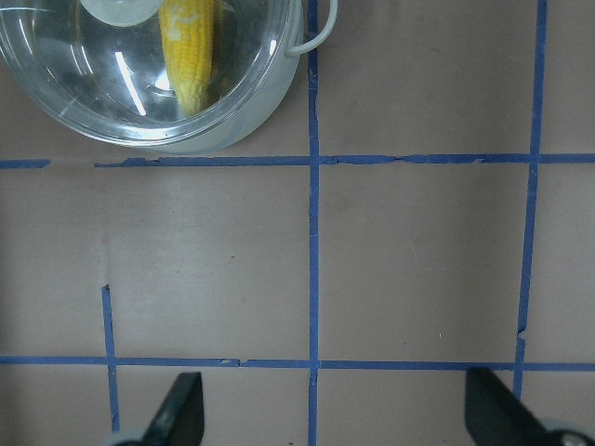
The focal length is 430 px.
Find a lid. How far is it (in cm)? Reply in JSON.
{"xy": [141, 73], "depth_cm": 43.3}
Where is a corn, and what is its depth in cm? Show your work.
Pixel: (187, 20)
Opposite edges: (164, 54), (211, 59)
Size in pixels = √((211 - 164)² + (59 - 54)²) = 47 px
Real size ≈ 4.1 cm
Depth = focal length · real size / size in pixels = 430 · 4.1 / 47 = 37.5 cm
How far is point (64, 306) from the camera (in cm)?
51.3
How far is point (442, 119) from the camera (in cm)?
46.2
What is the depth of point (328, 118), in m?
0.468
